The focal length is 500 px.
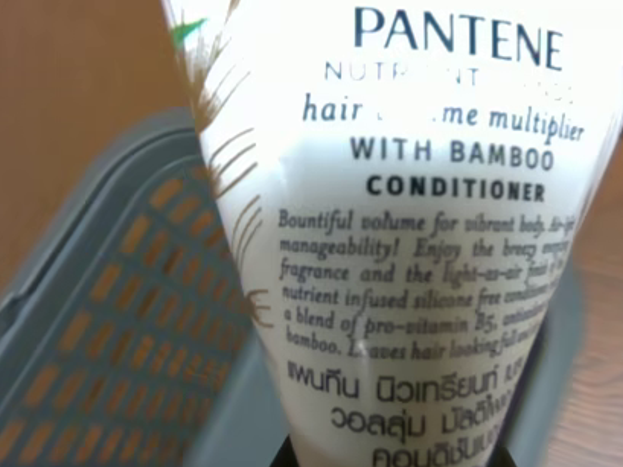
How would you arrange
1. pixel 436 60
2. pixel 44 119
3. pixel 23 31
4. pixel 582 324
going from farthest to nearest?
pixel 44 119, pixel 23 31, pixel 582 324, pixel 436 60

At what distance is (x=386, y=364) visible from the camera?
0.198ft

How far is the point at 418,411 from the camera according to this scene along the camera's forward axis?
60mm

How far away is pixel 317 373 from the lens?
0.07 meters

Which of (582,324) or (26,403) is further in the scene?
(582,324)

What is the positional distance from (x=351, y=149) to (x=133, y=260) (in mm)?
346

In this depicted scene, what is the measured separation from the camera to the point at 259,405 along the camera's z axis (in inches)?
19.71

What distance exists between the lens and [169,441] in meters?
0.48

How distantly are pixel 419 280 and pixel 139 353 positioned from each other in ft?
1.31

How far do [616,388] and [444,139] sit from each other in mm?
500

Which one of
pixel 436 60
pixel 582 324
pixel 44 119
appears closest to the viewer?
pixel 436 60

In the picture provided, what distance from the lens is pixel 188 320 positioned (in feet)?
1.49

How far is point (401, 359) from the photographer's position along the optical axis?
6.0 centimetres

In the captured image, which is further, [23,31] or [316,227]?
[23,31]

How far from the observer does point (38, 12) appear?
55.4cm

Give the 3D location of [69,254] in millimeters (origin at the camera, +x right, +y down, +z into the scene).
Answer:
(-151, 14, 334)

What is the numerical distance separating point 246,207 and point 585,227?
0.54 meters

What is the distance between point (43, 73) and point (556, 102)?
0.63m

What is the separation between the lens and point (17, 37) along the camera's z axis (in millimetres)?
549

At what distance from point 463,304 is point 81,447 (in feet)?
1.37

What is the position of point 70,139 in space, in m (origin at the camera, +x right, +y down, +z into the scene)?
(-0.281, -0.112, 0.628)

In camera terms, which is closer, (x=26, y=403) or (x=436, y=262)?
(x=436, y=262)

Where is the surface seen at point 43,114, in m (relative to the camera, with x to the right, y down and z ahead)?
(-0.295, -0.132, 0.594)
